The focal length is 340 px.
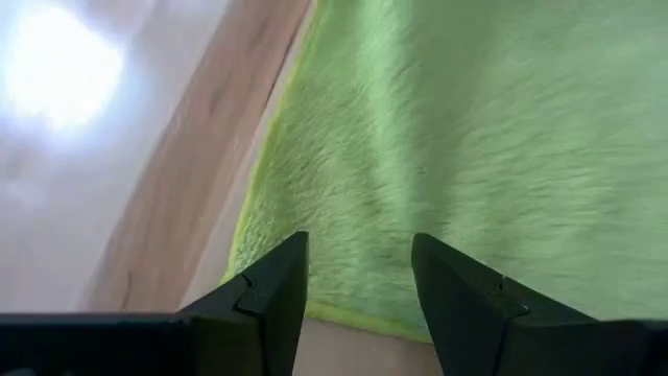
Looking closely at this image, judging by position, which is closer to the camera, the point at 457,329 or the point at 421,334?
the point at 457,329

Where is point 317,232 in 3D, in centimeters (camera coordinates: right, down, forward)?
(-0.7, 1.5, 12.3)

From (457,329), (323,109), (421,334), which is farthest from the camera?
(323,109)

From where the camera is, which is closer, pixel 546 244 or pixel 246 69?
pixel 546 244

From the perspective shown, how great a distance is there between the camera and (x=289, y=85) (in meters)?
0.146

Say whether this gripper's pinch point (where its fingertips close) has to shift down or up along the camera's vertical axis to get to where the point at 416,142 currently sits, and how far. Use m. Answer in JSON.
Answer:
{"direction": "up", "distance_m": 0.038}

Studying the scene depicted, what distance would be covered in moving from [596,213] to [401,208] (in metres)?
0.066

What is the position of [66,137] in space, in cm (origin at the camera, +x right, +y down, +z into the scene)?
(-12.5, -2.5, 15.5)

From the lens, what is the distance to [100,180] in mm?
145

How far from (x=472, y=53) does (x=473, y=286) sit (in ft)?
0.345

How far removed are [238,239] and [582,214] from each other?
0.124 m

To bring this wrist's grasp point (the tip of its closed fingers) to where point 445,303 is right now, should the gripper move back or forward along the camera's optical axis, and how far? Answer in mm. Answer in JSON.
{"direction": "back", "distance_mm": 27}

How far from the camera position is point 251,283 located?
0.071 m

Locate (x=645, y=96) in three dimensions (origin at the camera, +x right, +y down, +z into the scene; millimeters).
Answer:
(117, -36, 127)

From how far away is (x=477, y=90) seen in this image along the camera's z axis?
0.442ft

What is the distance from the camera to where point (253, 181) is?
135mm

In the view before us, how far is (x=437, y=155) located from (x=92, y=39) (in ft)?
0.597

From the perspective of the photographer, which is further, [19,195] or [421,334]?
[19,195]

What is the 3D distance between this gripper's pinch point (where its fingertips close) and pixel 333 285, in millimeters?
18

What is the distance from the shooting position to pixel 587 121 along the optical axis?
12.4cm

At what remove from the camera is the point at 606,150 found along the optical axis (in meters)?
0.120

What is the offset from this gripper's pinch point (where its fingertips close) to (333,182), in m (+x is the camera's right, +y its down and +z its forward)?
(-0.011, -0.022, 0.020)

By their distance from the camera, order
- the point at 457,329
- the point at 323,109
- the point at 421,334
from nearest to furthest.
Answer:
the point at 457,329
the point at 421,334
the point at 323,109

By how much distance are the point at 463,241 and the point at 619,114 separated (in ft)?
0.249

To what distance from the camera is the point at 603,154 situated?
0.119 metres

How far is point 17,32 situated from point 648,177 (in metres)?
0.296

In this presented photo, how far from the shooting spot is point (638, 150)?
0.119m
